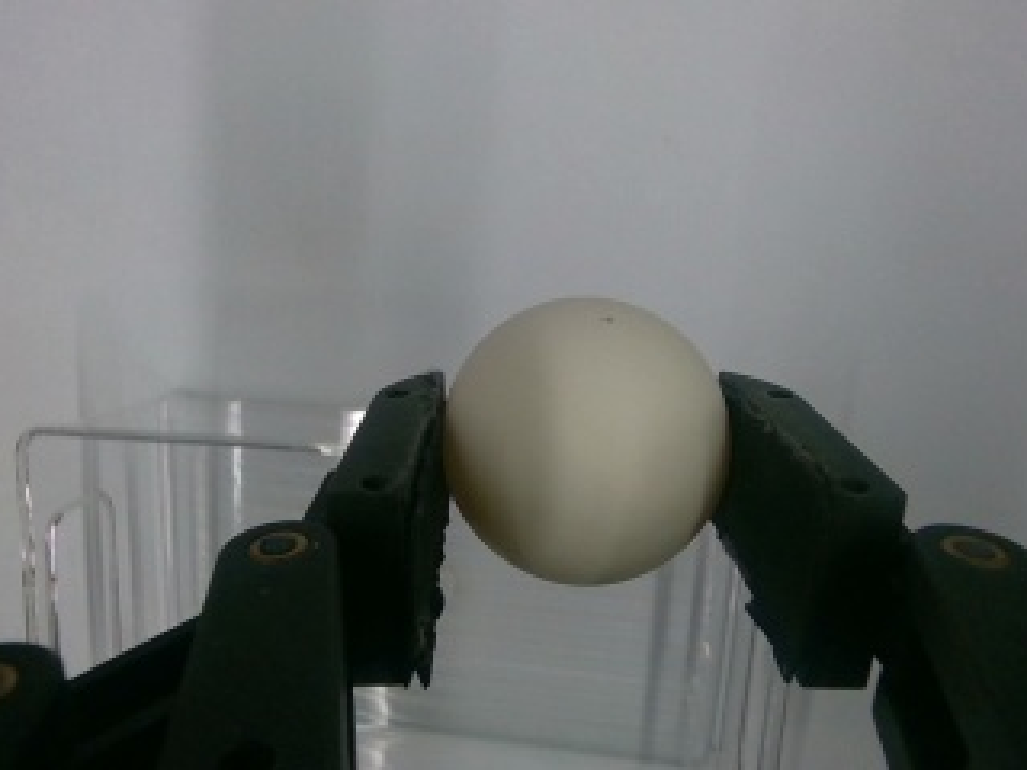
Prompt: depth from camera for the white ball
Response: Depth: 3.0 inches.

Prompt: I need the width of the white ball.
Response: I'd estimate 1.3 inches.

